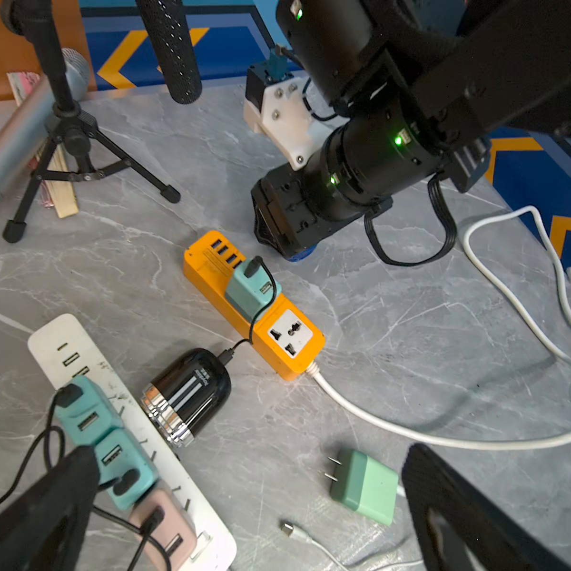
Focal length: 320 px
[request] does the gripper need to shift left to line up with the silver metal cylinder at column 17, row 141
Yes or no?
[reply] Yes
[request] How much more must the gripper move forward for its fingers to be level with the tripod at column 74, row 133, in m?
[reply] 0.245 m
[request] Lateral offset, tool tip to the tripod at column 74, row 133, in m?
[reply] Left: 0.157 m
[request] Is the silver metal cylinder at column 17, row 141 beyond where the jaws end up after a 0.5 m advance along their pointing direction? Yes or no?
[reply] No
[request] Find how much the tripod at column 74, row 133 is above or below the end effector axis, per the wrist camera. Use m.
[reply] Up: 0.068 m
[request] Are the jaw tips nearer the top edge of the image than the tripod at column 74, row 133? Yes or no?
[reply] No
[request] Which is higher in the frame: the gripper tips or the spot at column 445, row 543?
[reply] The gripper tips
